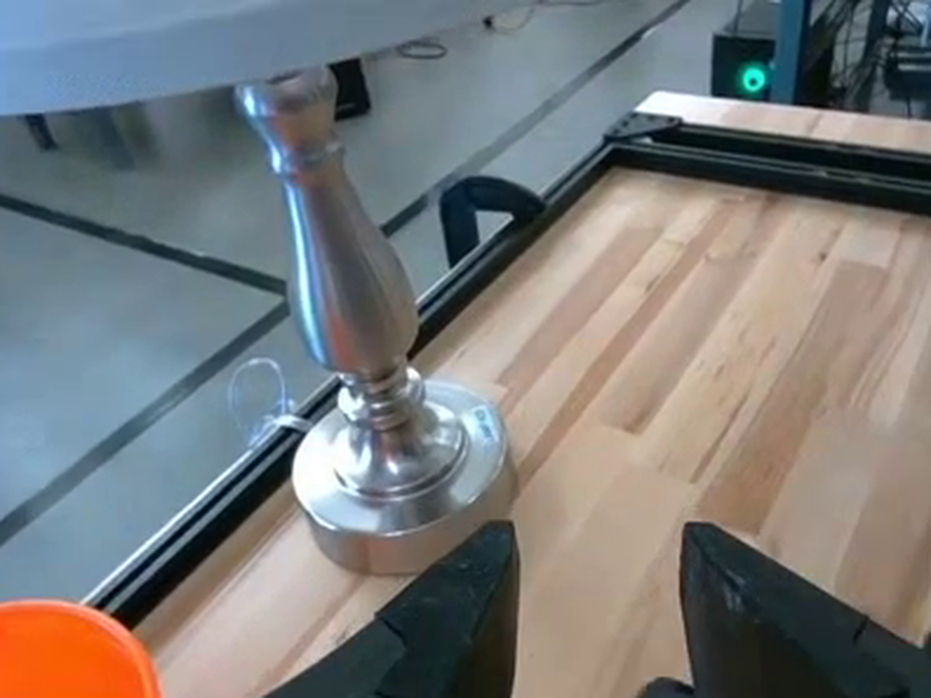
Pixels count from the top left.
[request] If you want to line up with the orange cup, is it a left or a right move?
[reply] Left
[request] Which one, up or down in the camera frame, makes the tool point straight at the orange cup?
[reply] Down
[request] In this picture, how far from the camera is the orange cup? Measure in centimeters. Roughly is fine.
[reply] Approx. 30 cm
